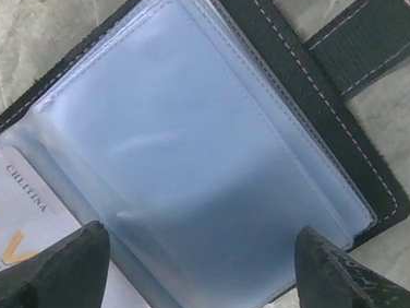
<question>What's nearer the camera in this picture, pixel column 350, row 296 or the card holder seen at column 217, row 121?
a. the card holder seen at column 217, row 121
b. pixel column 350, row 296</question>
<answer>b</answer>
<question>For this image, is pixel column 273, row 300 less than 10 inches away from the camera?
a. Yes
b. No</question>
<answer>a</answer>
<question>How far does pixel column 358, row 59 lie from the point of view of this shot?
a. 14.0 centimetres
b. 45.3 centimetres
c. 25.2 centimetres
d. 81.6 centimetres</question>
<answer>a</answer>
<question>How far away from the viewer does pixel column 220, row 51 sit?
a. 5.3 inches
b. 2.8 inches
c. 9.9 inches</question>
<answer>a</answer>
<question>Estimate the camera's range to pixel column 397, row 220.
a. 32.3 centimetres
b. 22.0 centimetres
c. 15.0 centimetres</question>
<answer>c</answer>
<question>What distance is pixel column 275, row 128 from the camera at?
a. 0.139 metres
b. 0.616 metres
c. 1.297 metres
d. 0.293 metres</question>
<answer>a</answer>
